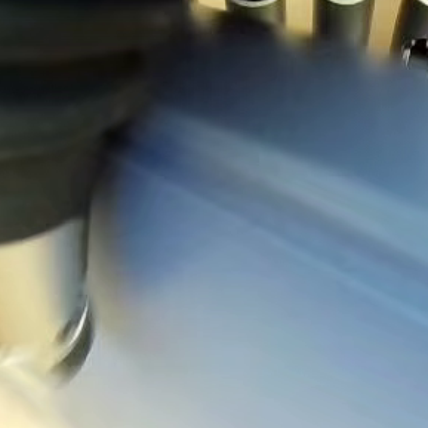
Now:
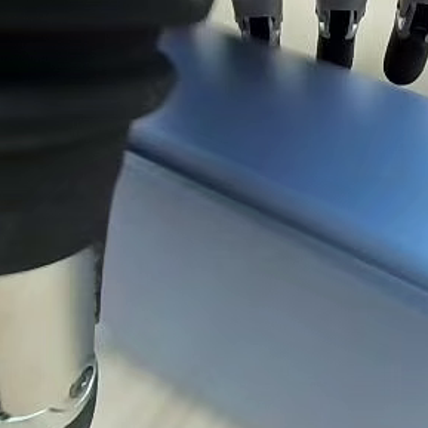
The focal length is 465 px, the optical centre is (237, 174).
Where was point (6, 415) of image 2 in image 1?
on the gripper
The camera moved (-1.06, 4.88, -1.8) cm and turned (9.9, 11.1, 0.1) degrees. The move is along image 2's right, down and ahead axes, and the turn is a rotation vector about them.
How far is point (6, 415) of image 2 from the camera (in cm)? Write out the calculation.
Match in image 1: it moves with the camera, so can't triangulate
Depth ≈ 10.3 cm
